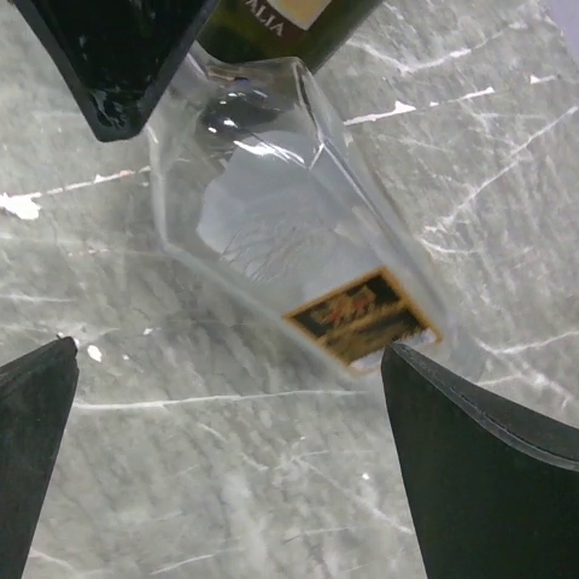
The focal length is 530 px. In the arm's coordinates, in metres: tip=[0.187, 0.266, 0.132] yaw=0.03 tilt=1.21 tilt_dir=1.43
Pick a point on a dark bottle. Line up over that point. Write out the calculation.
Dark bottle: pixel (257, 29)
Where the gripper would land: (130, 394)
Error right in the image ≈ 0.035 m
Error up in the image ≈ 0.174 m
Image right, in the arm's axes = (cos(yaw), sin(yaw)) = (cos(0.03), sin(0.03)) = (1.000, 0.030)
Image up, in the arm's axes = (-sin(yaw), cos(yaw)) = (-0.030, 1.000)
Move = error right * image right + error up * image up = 0.035 * (1.000, 0.030) + 0.174 * (-0.030, 1.000) = (0.030, 0.175) m
New position = tip + move = (0.187, 0.266) + (0.030, 0.175) = (0.217, 0.441) m
Length of the move = sqrt(0.030^2 + 0.175^2) = 0.178 m
Lined up before moving (within 0.02 m)? 0.178 >= 0.02, so no
